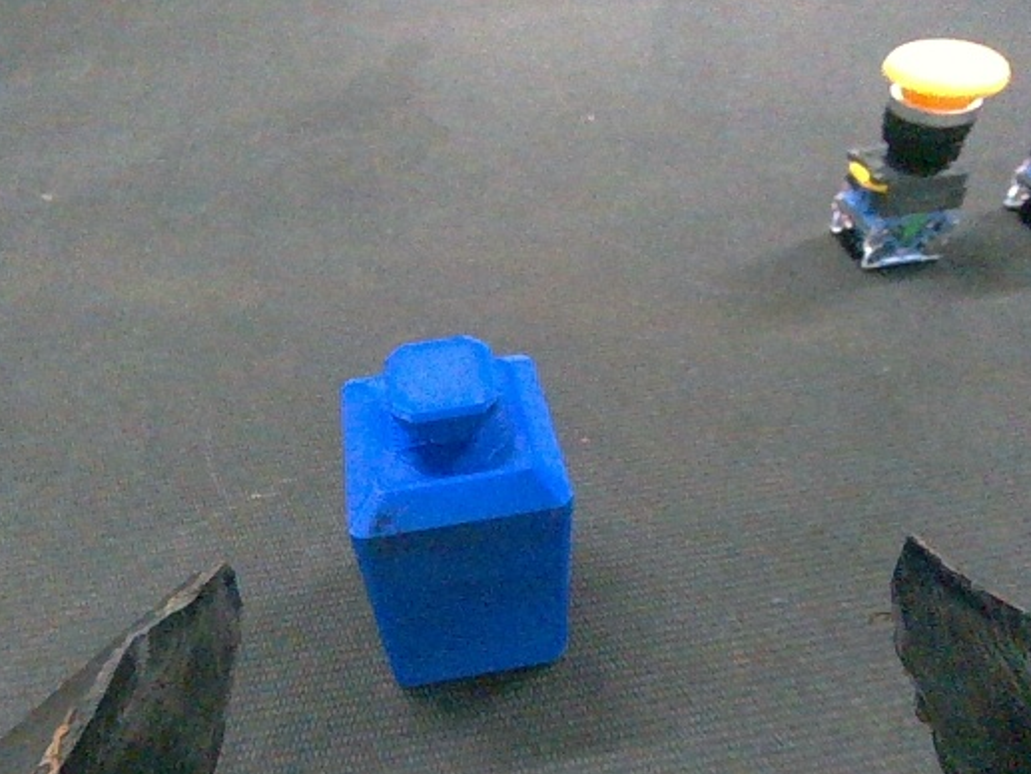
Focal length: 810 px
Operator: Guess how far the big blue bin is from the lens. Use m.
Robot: 0.159m
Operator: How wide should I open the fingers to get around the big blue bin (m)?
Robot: 0.045m
